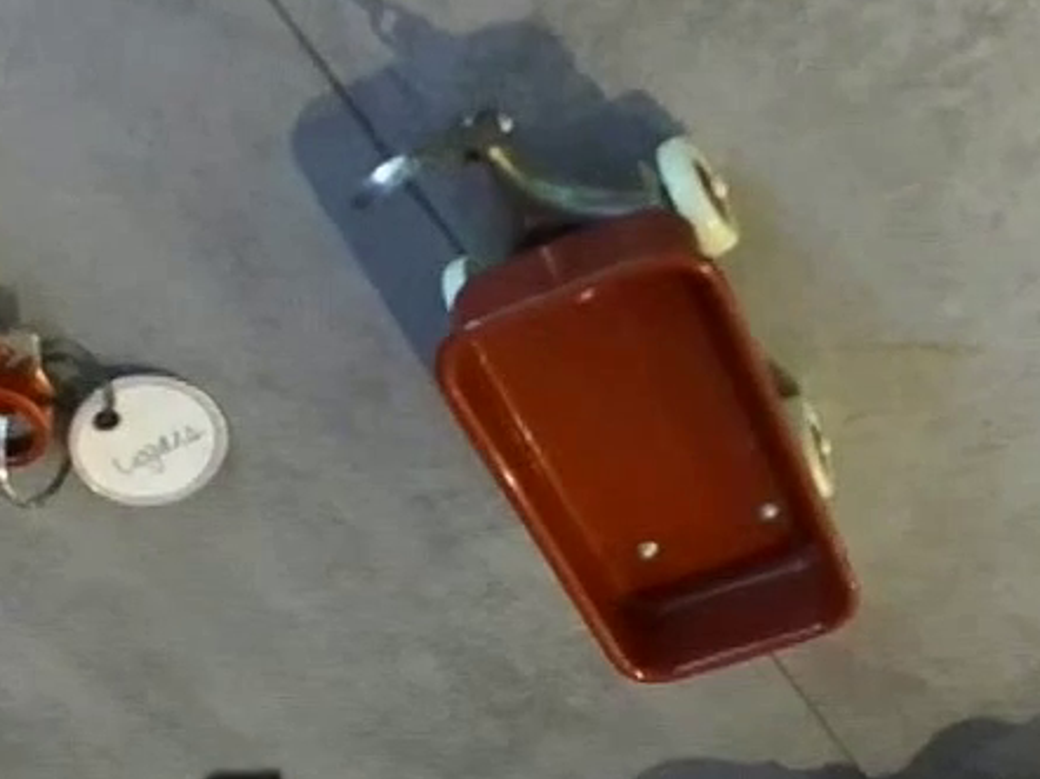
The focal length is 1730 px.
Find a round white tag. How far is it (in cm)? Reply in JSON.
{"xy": [144, 434], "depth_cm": 34.6}
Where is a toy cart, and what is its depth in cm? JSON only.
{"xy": [636, 422], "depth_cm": 31.6}
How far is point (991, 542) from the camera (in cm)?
37.0
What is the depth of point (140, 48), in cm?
28.7
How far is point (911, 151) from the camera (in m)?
0.299
